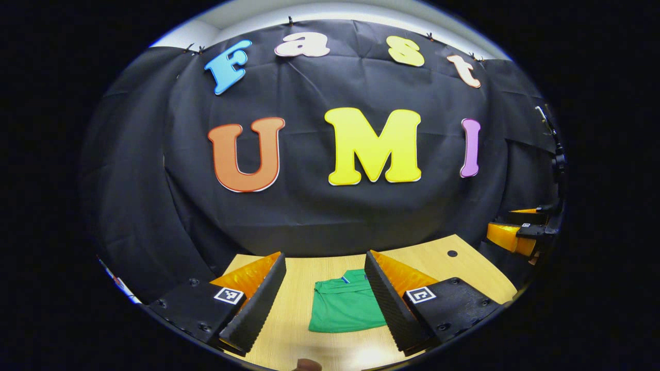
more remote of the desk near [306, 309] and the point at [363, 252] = the point at [363, 252]
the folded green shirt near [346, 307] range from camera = 14.0 inches
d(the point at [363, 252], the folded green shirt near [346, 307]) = 11.7 inches
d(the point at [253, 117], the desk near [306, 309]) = 27.9 inches
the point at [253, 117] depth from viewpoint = 18.4 inches
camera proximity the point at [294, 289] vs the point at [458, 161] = the point at [294, 289]
